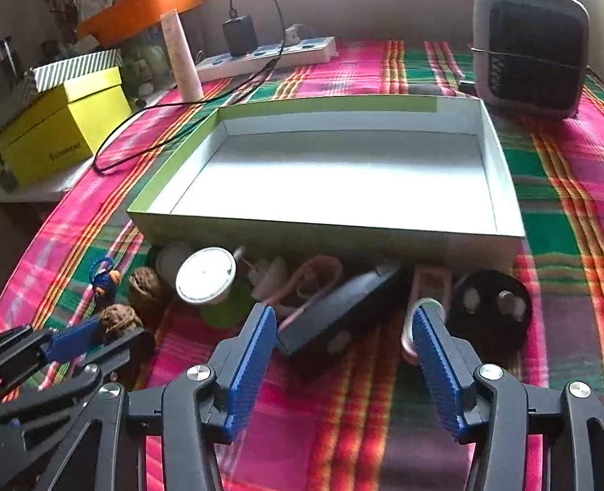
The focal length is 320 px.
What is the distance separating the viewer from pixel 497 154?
0.535 ft

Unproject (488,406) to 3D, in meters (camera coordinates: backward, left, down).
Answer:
(-0.063, -0.046, 0.042)

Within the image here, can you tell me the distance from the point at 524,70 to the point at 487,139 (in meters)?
0.11

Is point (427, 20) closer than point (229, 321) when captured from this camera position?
No

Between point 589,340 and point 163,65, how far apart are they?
72.7cm

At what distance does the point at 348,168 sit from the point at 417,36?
46.0 centimetres

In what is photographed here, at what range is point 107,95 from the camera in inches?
16.52

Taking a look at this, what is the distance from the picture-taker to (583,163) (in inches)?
7.15

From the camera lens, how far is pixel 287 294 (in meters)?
0.16

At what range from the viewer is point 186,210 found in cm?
24.0

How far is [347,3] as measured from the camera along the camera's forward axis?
476 millimetres

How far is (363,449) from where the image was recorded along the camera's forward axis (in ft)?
0.37

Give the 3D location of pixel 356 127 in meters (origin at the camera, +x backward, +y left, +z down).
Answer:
(-0.257, -0.046, -0.101)

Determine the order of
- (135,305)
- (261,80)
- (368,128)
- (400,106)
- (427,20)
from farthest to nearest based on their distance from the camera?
(427,20) > (261,80) > (368,128) > (400,106) > (135,305)

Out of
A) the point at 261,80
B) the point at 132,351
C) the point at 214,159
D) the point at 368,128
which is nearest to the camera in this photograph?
the point at 132,351

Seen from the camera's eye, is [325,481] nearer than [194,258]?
Yes

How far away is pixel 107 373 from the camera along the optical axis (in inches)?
4.98

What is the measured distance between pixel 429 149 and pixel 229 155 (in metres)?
0.17

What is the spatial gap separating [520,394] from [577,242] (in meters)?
0.15

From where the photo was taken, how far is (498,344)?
117 millimetres

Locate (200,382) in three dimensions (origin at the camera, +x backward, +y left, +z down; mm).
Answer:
(-77, 28, 37)

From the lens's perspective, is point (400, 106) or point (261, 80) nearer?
point (400, 106)

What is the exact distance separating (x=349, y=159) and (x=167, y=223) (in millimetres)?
141
